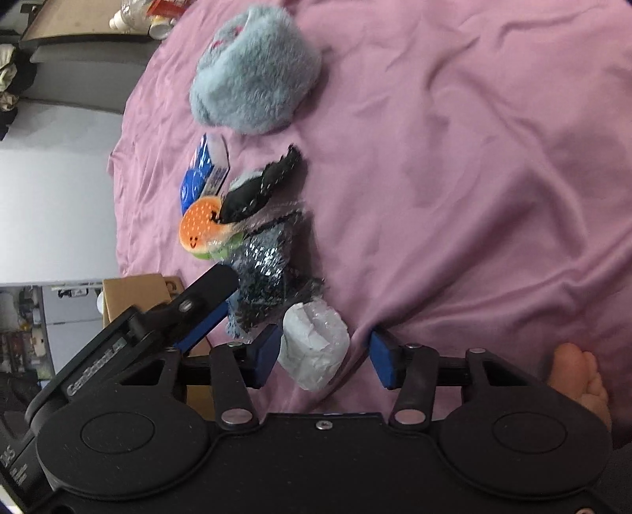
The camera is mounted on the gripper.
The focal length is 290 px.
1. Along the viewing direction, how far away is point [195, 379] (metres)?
0.083 m.
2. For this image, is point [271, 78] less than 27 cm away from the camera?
Yes.
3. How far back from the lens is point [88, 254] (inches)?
42.6 in.
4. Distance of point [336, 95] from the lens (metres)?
0.162 m.
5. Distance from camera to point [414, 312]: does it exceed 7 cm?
Yes.
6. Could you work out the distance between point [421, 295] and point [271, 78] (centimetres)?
14.1 cm.
